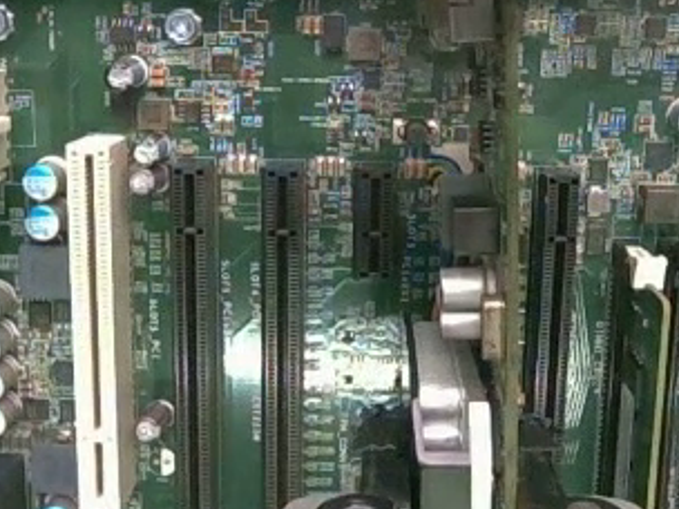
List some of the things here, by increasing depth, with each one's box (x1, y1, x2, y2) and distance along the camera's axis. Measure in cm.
1. cylindrical capacitor: [22, 156, 67, 203], 19.3 cm
2. cylindrical capacitor: [25, 201, 67, 243], 19.5 cm
3. black PCI slot: [523, 167, 581, 424], 19.7 cm
4. black PCI slot: [170, 159, 223, 509], 19.8 cm
5. cylindrical capacitor: [134, 400, 174, 444], 20.4 cm

